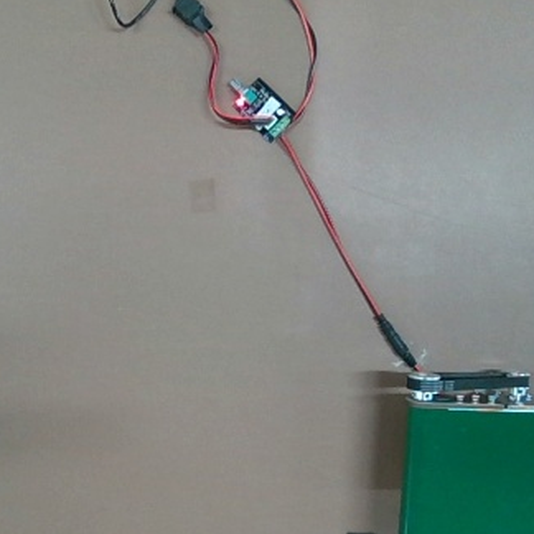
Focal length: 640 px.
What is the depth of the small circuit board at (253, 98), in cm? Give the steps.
Actual size ≈ 6.4 cm
Opposite edges: (234, 79), (284, 129)
Size in pixels = √((284 - 234)² + (129 - 79)²) = 71 px
Distance = focal length × actual size / size in pixels = 640 × 6.4 / 71 = 57.7 cm
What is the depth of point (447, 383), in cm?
55.2
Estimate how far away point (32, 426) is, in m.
0.607
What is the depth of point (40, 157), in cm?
58.0
